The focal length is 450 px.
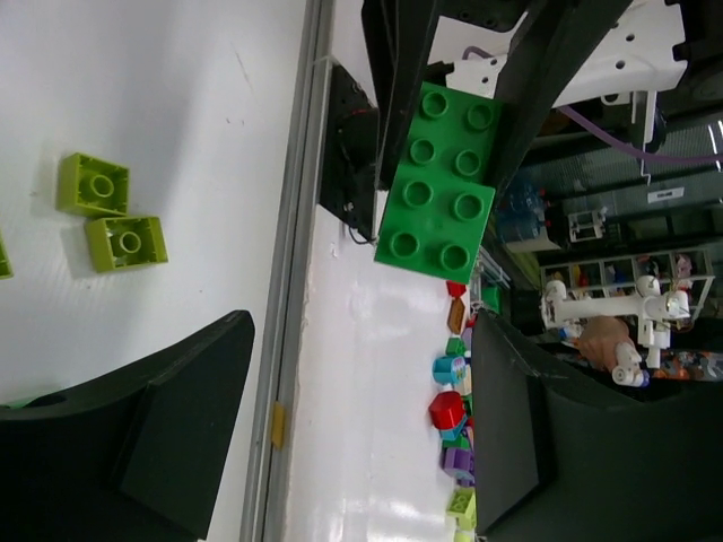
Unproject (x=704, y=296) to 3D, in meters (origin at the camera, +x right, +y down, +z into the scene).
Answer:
(3.673, 0.228, 4.700)

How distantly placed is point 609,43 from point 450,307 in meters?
0.481

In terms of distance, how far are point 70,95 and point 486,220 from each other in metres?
0.277

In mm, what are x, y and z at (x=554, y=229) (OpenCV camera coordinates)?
(1921, -452, 4411)

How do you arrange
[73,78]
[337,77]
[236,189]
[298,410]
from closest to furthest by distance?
[73,78] < [236,189] < [298,410] < [337,77]

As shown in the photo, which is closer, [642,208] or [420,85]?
[420,85]

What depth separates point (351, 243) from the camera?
52.7cm

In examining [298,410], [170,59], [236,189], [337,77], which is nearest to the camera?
[170,59]

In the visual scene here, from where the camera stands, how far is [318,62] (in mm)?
520

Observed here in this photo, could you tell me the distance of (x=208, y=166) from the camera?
36.3 cm

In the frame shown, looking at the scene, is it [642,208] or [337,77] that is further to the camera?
[642,208]

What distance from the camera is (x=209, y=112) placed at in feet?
1.214

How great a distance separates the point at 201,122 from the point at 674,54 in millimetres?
393

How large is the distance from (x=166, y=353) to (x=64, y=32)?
28.1 cm

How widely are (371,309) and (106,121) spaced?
1.137ft

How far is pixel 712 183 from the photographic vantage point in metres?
4.057

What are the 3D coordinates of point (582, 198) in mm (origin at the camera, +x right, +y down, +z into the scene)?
(2161, -754, 4318)

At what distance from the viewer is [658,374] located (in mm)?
940

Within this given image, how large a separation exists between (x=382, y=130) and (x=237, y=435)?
287mm

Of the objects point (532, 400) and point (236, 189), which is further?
point (236, 189)

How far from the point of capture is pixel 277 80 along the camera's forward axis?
454mm

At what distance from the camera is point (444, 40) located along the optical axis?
0.735 m

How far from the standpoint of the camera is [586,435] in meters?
0.063
